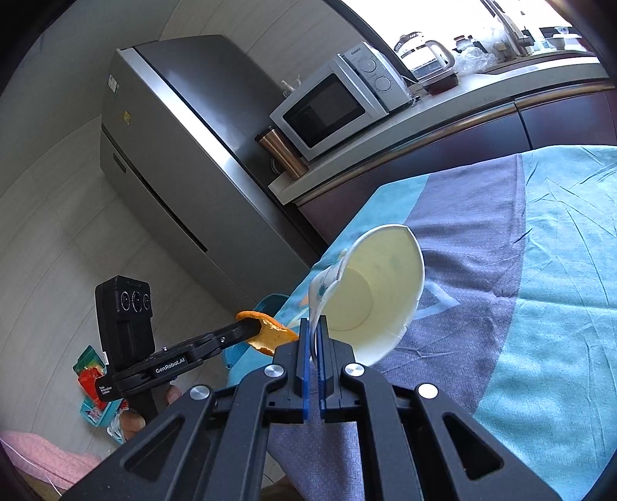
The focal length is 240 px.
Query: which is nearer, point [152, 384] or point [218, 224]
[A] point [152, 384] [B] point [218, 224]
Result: [A] point [152, 384]
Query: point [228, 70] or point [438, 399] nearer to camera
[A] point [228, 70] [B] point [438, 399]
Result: [B] point [438, 399]
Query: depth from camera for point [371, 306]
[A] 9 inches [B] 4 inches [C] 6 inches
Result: [C] 6 inches
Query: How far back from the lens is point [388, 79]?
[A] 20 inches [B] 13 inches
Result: [A] 20 inches
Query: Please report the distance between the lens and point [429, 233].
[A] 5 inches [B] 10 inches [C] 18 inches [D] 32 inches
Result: [B] 10 inches
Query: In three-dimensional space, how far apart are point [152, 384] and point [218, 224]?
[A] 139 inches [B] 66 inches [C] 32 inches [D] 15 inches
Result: [C] 32 inches
